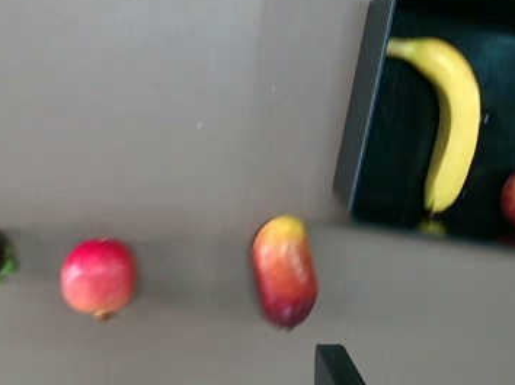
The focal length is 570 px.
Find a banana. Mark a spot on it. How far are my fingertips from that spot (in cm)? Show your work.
Where the fingertips would meet: at (152, 360), depth ≈ 16.4 cm
Banana: at (434, 57), depth ≈ 57.4 cm
Ahead = object depth - fingertip depth = 57.4 - 16.4 = 41.0 cm
Right of the fingertips ≈ 26.2 cm
Down from the fingertips ≈ -15.4 cm
Straight-line distance = √(ahead² + right² + down²) = √(41.0² + 26.2² + (-15.4)²) = 51.0 cm
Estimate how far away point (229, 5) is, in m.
0.600
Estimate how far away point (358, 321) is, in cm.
64.6
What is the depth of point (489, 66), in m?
0.613
